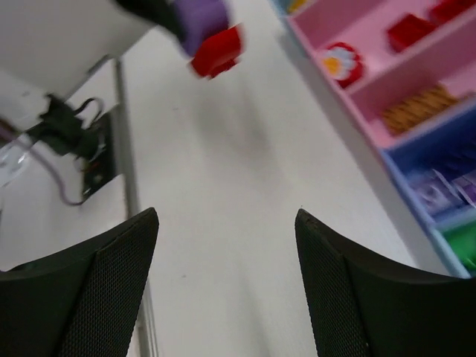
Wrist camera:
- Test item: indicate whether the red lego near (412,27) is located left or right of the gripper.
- My answer: right.
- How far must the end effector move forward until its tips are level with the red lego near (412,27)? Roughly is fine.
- 26cm ahead.
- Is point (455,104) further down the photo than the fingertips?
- No.
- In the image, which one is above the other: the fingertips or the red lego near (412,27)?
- In the image, the red lego near (412,27) is above the fingertips.
